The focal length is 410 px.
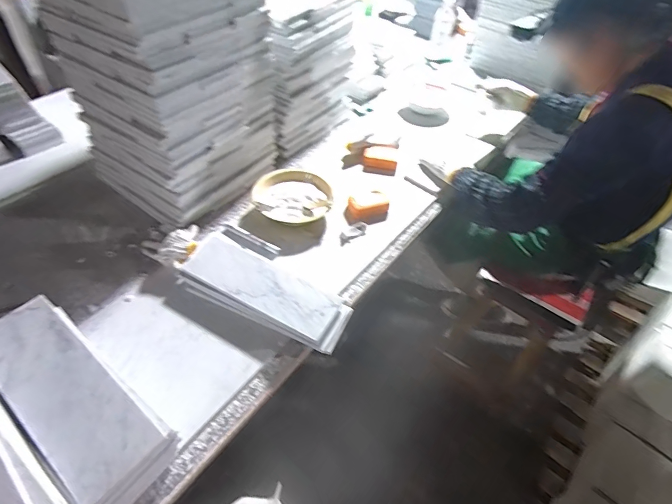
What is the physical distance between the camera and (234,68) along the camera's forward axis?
85.0 centimetres

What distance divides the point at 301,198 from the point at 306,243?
11.3cm

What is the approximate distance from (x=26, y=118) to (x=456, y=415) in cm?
169.7

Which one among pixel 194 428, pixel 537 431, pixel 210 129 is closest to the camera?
pixel 194 428

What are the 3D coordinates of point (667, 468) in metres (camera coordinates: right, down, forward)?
(0.855, 0.558, 1.074)

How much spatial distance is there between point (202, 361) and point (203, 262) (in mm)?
200

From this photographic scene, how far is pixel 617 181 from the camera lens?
0.859 meters

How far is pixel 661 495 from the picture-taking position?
3.466ft

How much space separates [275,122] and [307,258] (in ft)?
1.208

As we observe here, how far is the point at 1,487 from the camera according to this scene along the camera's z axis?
382 millimetres

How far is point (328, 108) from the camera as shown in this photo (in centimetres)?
122.4

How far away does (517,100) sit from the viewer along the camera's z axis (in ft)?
4.035

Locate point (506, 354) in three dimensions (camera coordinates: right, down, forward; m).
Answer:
(0.628, 0.380, 1.521)

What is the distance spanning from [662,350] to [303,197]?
117.9 centimetres

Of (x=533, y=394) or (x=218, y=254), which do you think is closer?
(x=218, y=254)

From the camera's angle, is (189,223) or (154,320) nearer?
(154,320)

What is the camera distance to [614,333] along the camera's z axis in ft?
6.254

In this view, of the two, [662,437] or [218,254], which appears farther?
[662,437]

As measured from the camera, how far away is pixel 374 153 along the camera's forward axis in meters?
1.112

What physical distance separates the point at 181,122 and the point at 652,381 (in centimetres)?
148.2

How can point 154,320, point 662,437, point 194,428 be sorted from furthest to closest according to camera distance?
1. point 662,437
2. point 154,320
3. point 194,428

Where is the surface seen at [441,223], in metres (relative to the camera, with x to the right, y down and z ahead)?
(0.291, -0.078, 1.127)

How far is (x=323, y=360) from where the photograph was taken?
4.794 feet
